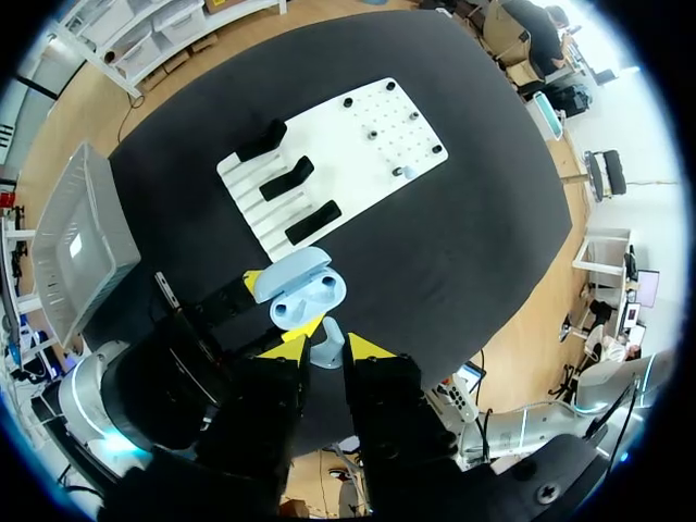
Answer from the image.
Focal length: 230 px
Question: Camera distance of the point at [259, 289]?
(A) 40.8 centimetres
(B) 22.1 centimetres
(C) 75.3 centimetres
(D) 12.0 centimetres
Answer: (D)

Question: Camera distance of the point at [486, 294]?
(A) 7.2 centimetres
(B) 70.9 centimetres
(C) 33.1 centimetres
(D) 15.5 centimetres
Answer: (C)

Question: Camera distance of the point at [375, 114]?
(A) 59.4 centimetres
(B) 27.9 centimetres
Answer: (B)

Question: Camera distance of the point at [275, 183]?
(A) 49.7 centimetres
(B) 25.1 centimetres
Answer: (B)

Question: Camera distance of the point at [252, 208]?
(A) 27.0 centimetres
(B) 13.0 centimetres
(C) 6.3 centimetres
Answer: (A)

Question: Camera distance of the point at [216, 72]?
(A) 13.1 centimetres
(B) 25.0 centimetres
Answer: (B)

